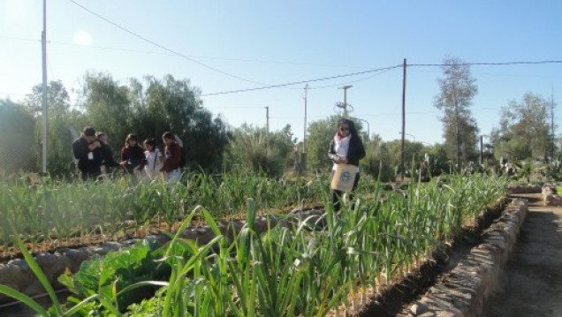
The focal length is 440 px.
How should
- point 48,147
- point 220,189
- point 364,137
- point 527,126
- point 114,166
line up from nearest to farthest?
point 220,189 < point 114,166 < point 48,147 < point 364,137 < point 527,126

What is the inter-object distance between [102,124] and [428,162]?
12.9 metres

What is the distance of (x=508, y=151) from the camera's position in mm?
37000

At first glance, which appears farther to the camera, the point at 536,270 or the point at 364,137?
the point at 364,137

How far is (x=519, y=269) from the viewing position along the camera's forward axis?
3592 mm

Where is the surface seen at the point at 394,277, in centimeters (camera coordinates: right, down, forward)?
(62, 65, 239)

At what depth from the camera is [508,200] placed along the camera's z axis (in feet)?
23.7

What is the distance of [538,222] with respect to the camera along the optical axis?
20.6ft

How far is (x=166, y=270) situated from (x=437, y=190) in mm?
2378

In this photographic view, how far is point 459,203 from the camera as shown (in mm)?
3646

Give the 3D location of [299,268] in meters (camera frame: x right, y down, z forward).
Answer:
(0.06, 0.35, 1.39)

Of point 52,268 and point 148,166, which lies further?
point 148,166

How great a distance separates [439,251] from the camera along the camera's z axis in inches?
115

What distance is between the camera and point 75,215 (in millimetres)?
3500

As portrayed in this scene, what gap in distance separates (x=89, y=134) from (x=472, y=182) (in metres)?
4.73

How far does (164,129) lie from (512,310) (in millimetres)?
16548

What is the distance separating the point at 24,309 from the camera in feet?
8.61

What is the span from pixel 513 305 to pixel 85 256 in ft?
9.30

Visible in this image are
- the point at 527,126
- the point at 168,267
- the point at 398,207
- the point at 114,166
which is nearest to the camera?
the point at 168,267

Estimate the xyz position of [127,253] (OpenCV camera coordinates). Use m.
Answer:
(-0.56, 0.35, 1.59)

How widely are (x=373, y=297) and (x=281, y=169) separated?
9963 millimetres

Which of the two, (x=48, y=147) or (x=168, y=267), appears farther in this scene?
(x=48, y=147)

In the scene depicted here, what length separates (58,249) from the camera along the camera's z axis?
321cm
